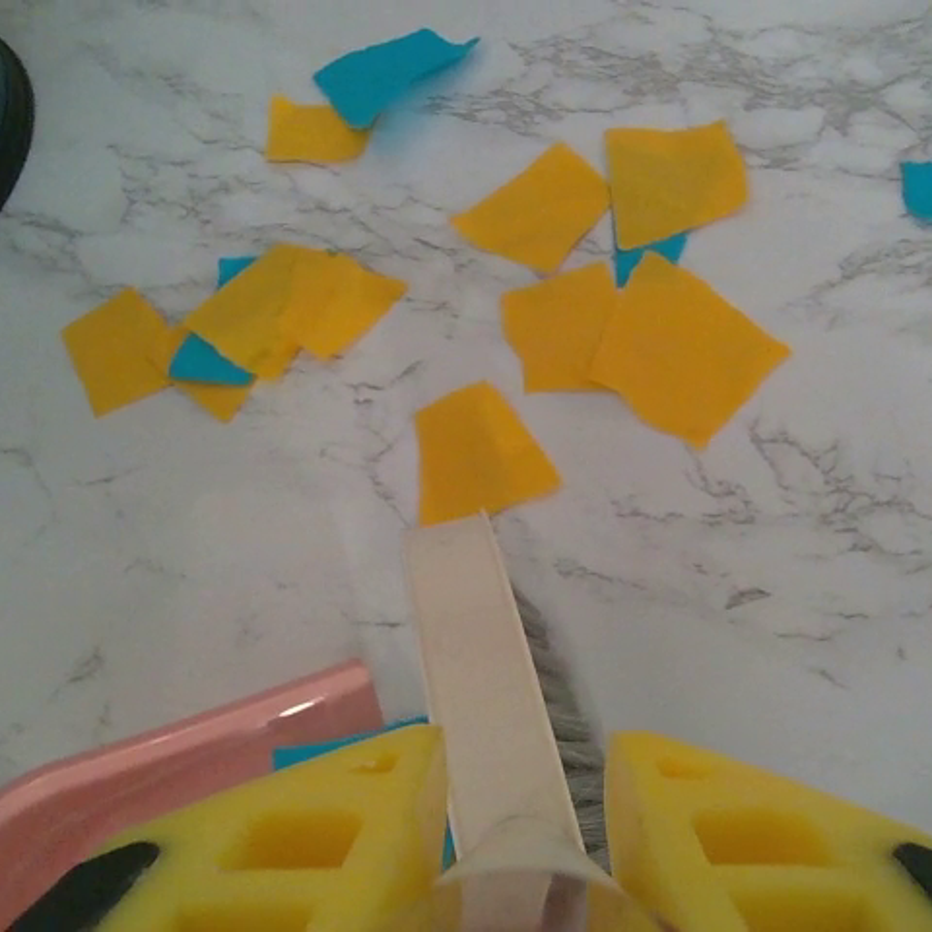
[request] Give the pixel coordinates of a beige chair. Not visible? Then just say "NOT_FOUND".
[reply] NOT_FOUND
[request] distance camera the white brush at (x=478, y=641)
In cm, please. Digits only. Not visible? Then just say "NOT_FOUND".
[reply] 15.2
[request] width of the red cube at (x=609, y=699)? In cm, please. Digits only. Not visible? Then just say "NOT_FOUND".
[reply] NOT_FOUND
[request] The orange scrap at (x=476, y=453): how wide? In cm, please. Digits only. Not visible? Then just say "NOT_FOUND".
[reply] 4.2
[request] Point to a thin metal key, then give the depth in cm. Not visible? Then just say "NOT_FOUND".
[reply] NOT_FOUND
